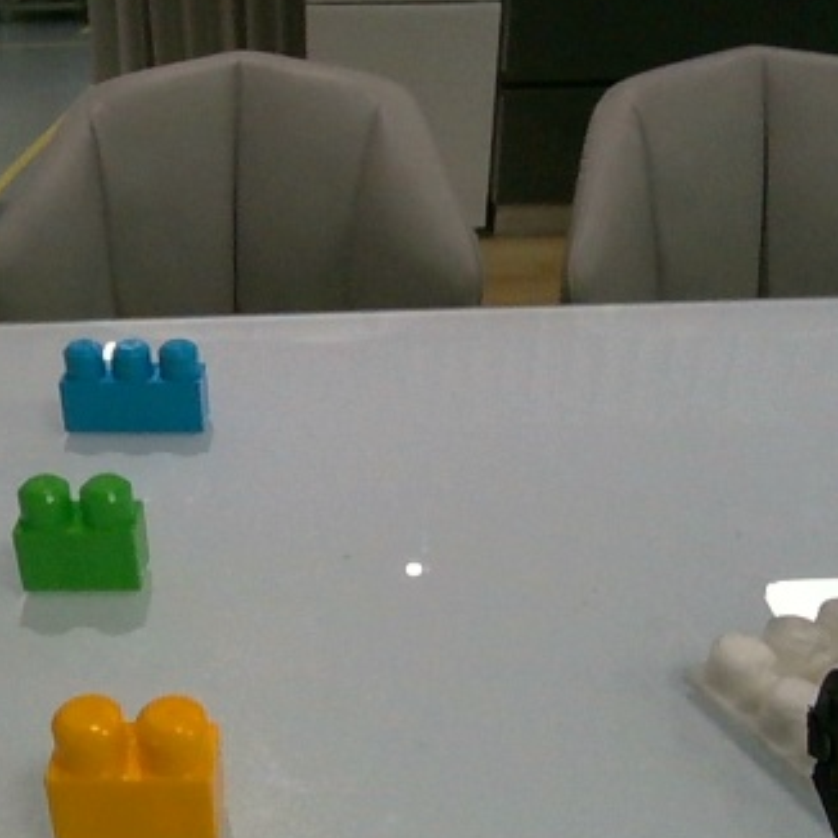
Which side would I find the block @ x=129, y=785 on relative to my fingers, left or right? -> left
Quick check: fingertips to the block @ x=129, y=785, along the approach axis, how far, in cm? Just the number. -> 19.8
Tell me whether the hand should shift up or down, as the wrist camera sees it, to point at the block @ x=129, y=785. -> down
